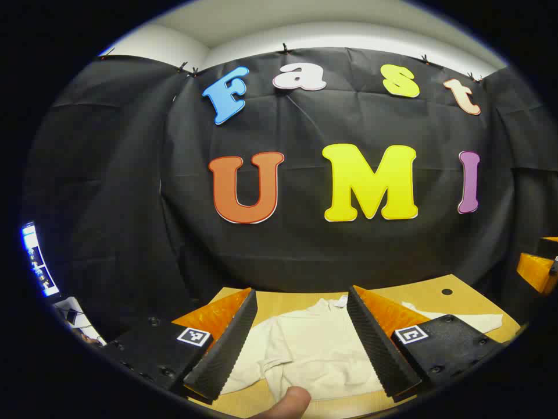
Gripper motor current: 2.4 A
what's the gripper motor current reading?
The gripper motor current is 2.4 A.
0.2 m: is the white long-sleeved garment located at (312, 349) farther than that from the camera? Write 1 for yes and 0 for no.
1
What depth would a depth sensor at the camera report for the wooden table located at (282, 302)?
0.60 m
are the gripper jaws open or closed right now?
Open
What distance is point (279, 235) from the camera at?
0.66 m
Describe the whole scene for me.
A gripper with two dark ribbed jaws and orange parts reaches over a light wooden table with a white garment laid on it. Behind the table hangs a black cloth backdrop with big colourful letters on it. A fingertip pokes in at the bottom of the frame.
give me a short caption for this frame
An open gripper over a white garment on a table, in front of a black backdrop with colourful letters.
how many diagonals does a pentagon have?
A pentagon has five diagonals.
